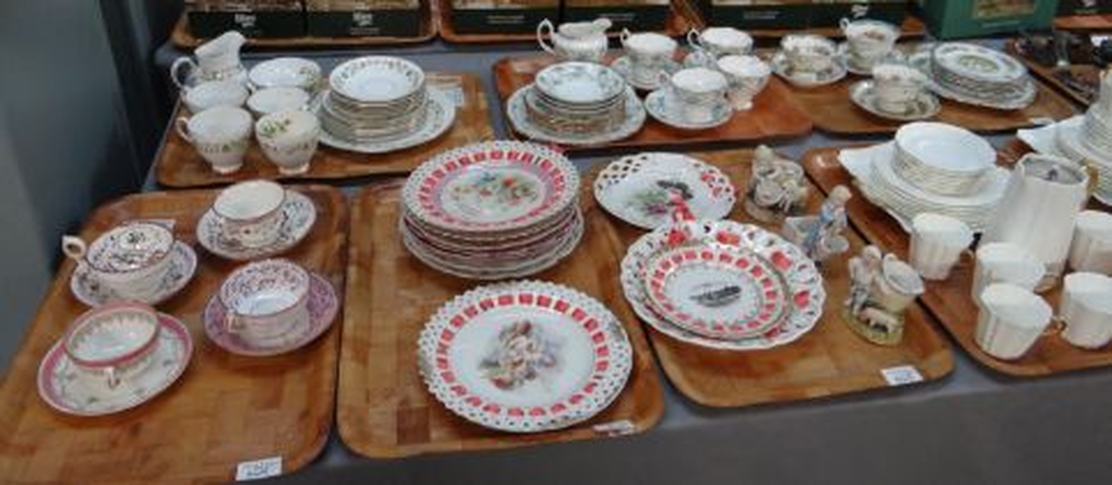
How long would a straight line from the saucer at (128, 391) to the wooden tray at (806, 354) be? Tell me briefly. 0.68 m
Does the saucer at (128, 391) fall at a range of less than 3 m from the camera? Return a boolean. True
what depth is the wooden tray at (806, 354) at
Tell me briefly. About 1.38 m from the camera.
